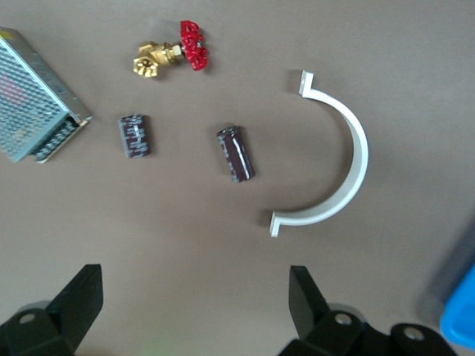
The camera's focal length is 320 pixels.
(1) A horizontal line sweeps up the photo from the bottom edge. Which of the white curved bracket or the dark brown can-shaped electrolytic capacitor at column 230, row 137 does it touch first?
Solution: the white curved bracket
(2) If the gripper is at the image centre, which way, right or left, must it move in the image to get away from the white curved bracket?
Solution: left
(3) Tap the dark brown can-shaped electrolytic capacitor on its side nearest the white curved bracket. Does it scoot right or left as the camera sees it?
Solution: left
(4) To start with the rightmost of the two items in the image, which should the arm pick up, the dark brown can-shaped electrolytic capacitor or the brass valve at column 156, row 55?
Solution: the dark brown can-shaped electrolytic capacitor
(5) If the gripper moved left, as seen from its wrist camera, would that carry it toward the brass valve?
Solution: yes
